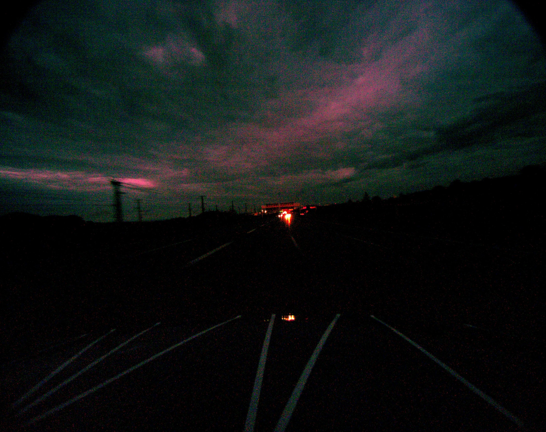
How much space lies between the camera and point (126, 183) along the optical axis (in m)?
41.3

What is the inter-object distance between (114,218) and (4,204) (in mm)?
13526

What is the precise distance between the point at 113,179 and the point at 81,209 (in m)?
8.03

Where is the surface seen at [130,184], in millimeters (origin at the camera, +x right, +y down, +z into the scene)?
(-31455, -7350, 41988)

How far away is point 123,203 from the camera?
135 ft

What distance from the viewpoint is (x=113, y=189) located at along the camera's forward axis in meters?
39.9

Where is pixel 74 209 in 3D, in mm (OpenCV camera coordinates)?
(-38627, -1703, 37130)

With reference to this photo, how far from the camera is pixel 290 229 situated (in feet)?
71.5

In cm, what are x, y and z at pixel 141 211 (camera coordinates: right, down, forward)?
(-5348, -289, 7756)

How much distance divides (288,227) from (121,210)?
37.8 m

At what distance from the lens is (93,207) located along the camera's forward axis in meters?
40.3

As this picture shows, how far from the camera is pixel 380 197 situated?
72365 millimetres

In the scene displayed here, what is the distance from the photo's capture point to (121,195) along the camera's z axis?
40643 mm

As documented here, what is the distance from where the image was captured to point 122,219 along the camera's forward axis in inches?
1604

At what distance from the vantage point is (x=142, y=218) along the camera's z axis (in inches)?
3061

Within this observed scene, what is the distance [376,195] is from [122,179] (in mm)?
78260
